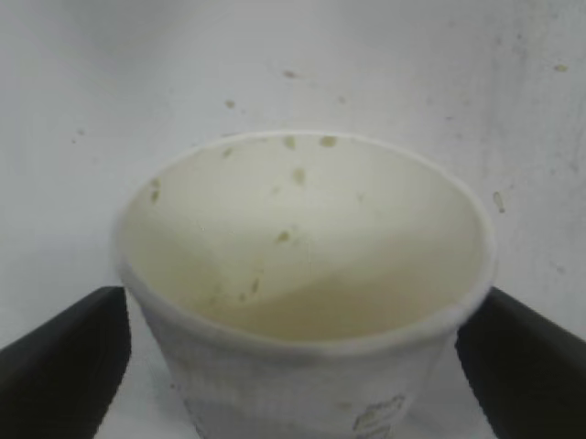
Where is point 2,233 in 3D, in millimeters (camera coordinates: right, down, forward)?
(-110, 10, 177)

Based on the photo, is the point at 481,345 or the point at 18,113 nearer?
the point at 481,345

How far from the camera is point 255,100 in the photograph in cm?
14.6

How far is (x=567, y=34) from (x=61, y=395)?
0.476 feet

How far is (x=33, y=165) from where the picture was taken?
16.2 cm

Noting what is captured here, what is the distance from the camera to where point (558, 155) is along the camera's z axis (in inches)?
5.48

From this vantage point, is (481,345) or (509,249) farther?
(509,249)

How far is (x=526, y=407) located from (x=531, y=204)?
0.233 ft

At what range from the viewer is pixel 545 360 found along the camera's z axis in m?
0.089

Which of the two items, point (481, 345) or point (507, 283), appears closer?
point (481, 345)

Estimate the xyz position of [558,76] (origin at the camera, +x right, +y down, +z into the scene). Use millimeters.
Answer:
(71, -36, 130)

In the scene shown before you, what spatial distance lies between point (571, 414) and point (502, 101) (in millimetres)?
86

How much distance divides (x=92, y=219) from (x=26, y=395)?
9.9 centimetres

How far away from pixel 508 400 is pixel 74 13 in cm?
15.3

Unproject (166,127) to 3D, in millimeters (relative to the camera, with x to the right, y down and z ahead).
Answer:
(-43, -26, 153)

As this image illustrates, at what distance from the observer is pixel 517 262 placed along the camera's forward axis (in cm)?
15.5

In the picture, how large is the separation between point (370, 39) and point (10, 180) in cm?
13.0

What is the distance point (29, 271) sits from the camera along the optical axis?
18.3cm

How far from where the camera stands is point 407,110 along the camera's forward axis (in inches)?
5.54

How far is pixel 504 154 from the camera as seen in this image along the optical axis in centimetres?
14.2

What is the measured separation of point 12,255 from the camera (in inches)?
7.12
